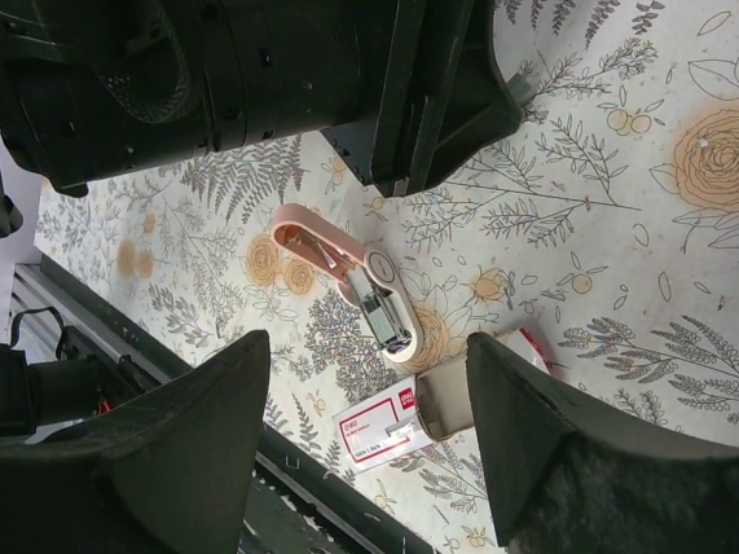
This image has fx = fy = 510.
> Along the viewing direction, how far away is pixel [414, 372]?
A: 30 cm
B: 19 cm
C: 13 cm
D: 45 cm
A
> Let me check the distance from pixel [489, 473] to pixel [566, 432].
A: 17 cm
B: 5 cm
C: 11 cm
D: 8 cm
B
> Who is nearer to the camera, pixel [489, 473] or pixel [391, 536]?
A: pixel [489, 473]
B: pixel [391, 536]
A
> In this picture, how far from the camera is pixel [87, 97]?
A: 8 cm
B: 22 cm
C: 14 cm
C
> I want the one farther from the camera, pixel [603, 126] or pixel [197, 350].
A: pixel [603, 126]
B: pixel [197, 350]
B
